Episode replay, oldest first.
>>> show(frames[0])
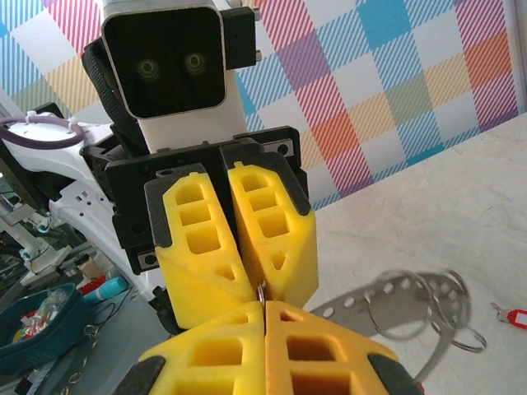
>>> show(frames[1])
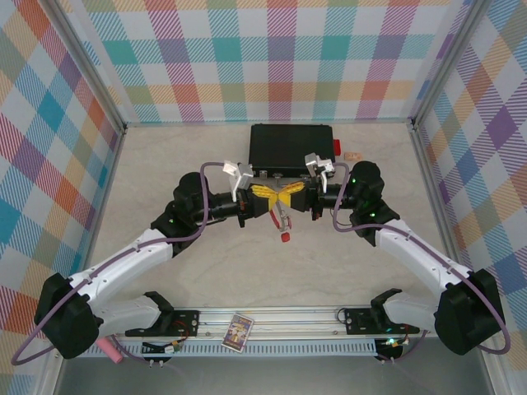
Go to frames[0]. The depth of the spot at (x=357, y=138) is seventy-three centimetres.
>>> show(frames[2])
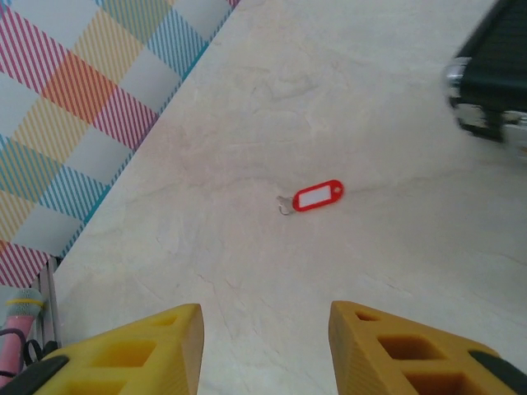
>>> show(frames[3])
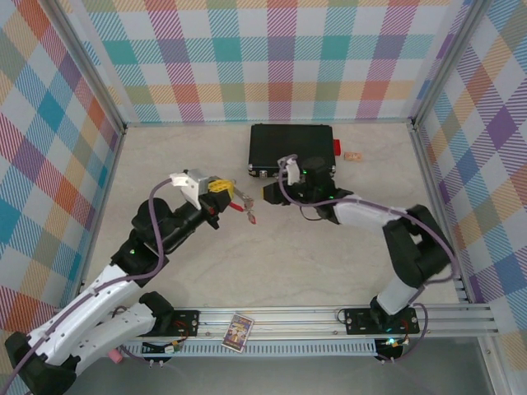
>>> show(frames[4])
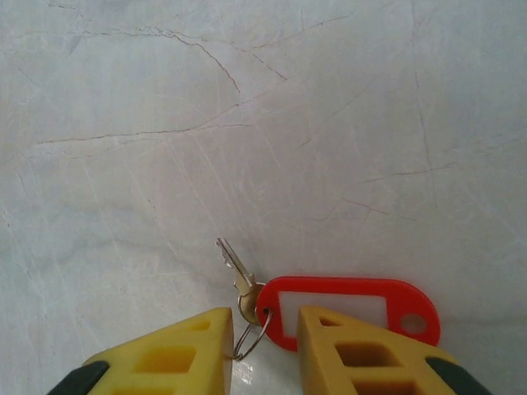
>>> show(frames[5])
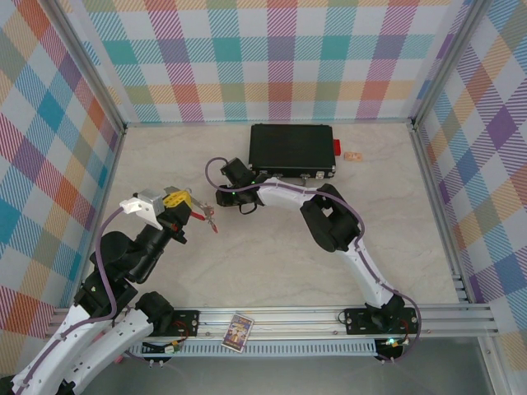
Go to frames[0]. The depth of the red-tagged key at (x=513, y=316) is thirty-five centimetres.
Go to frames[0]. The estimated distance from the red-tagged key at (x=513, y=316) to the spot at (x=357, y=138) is forty-seven centimetres.
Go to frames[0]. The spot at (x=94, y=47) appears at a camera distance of fourteen centimetres.
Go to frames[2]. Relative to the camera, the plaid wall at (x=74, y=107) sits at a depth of fifty-six centimetres.
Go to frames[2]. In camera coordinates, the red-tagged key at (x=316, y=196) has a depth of twenty-eight centimetres.
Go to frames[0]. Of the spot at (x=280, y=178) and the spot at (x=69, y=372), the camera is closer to the spot at (x=280, y=178).
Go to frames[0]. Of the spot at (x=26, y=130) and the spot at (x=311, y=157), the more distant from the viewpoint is the spot at (x=311, y=157).
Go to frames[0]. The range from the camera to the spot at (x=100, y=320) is seventy-eight centimetres.
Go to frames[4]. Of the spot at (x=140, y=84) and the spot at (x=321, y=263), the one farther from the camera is the spot at (x=140, y=84).
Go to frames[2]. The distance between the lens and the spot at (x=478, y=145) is twenty-two centimetres.
